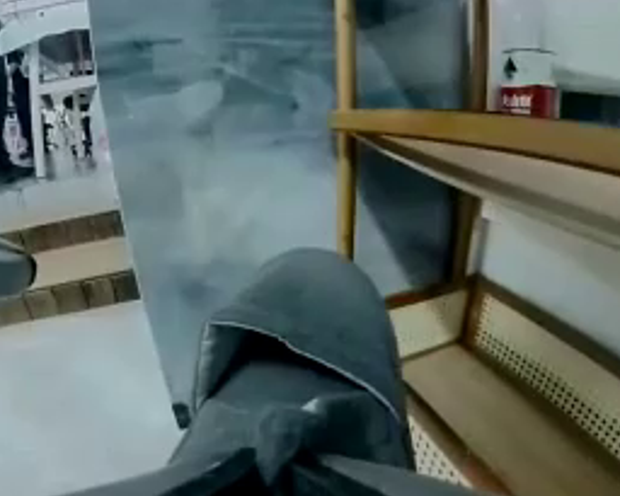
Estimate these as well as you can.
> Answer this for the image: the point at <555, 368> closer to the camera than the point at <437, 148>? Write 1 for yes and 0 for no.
0
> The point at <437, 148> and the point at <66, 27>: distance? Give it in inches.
73.5
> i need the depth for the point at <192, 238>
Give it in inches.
17.8
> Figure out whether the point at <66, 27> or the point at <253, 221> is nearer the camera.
point at <253, 221>
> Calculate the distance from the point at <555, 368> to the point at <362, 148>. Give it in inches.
17.2
